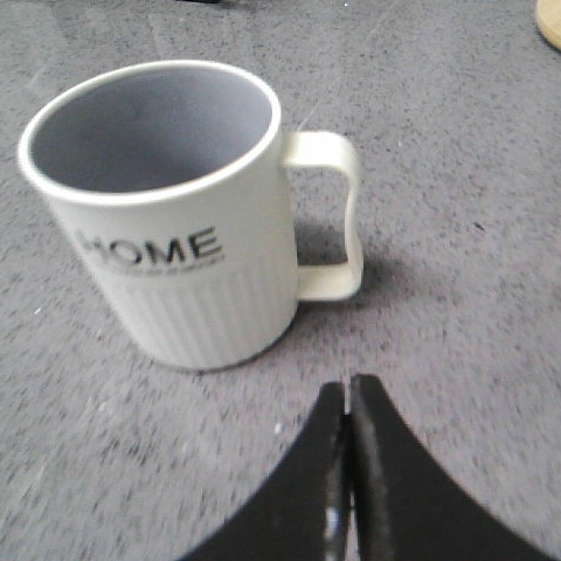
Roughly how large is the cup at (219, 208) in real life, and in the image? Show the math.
Actual span ≈ 11.2 cm
Edges: (126, 68), (292, 317)
Span in the image = sqrt((292 - 126)^2 + (317 - 68)^2) = 299 px
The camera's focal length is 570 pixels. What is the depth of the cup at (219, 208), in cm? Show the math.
Depth = focal length * actual span / span in the image = 570 * 11.2 / 299 = 21.4 cm
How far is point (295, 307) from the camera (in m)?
0.244
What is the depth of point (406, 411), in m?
0.218
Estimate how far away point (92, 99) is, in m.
0.202
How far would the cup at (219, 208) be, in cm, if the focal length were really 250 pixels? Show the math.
Depth = focal length * actual span / span in the image = 250 * 11.2 / 299 = 9.4 cm
